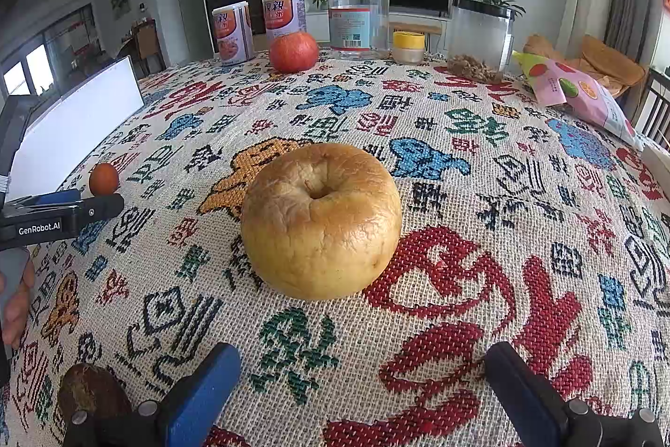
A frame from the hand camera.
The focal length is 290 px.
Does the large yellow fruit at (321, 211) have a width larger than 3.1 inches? no
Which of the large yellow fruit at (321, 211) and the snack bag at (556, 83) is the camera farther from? snack bag
